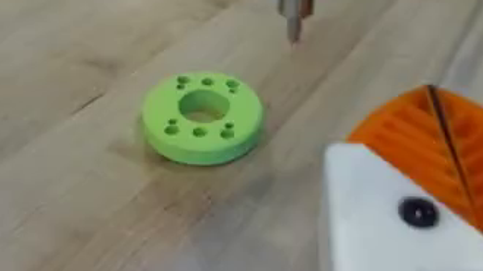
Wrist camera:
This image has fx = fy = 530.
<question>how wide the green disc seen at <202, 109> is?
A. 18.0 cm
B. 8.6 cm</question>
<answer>B</answer>
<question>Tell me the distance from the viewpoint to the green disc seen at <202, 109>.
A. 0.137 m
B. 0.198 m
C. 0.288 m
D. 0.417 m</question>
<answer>D</answer>
